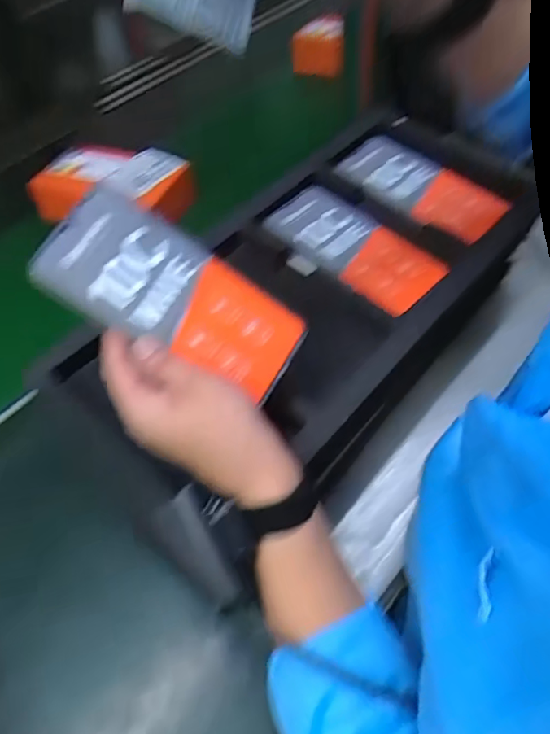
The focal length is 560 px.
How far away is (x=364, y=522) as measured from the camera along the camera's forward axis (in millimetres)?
508

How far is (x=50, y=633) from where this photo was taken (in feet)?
1.526

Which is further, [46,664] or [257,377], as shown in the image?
[46,664]

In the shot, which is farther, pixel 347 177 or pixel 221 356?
pixel 347 177

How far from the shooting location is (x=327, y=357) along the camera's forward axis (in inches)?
18.22

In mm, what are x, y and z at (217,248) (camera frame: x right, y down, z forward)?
(-53, -109, 513)

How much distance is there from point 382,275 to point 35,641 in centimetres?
42.8

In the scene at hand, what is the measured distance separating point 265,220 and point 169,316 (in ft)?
0.685

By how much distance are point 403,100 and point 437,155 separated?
0.133 m

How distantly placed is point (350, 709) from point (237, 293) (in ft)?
0.848

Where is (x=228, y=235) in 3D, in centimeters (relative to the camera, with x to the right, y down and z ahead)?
(-4.4, -12.2, 51.8)

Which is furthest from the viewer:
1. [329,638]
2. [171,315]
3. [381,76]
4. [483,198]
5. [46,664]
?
[381,76]

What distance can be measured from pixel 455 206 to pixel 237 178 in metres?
0.532

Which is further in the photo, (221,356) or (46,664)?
(46,664)

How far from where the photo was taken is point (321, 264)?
0.519 metres

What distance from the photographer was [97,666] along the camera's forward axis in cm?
45.8

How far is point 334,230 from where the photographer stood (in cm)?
53.1

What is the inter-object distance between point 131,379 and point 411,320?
0.770 feet

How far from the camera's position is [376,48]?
605 millimetres

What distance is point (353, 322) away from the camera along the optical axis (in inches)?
19.05

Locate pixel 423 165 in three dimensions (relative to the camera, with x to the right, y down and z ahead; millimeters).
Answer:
(154, -209, 579)

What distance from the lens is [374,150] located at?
0.589m

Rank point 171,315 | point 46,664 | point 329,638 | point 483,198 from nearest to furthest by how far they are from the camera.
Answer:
point 329,638 → point 171,315 → point 46,664 → point 483,198
